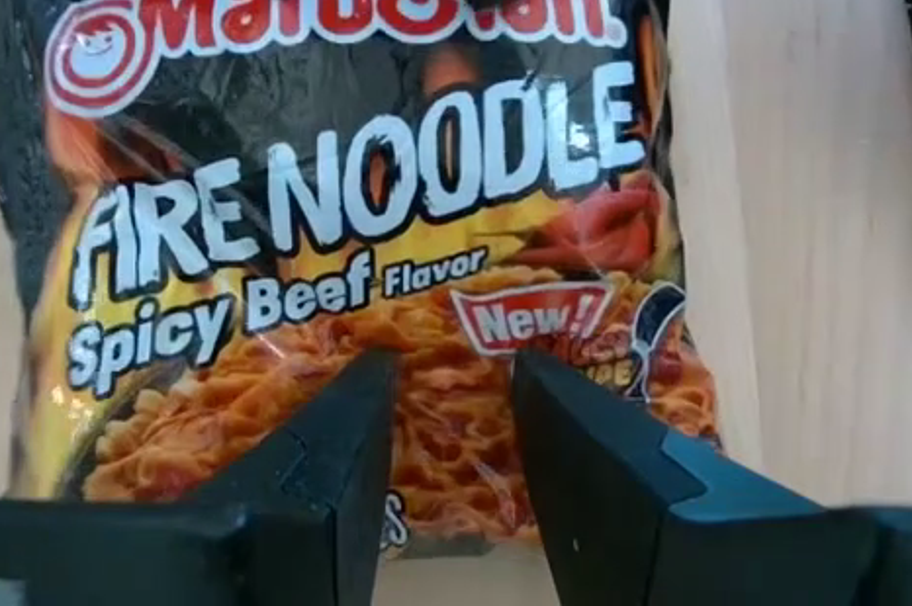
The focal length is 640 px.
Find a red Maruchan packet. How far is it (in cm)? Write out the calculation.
Location: (331, 173)
Opposite edges: (17, 268), (674, 209)
Size in the image = sqrt((674 - 17)^2 + (268 - 209)^2) = 660 px
Real size ≈ 12.3 cm
Depth = focal length * real size / size in the image = 640 * 12.3 / 660 = 11.9 cm
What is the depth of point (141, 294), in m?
0.11
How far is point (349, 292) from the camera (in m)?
0.11
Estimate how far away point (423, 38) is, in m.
0.11
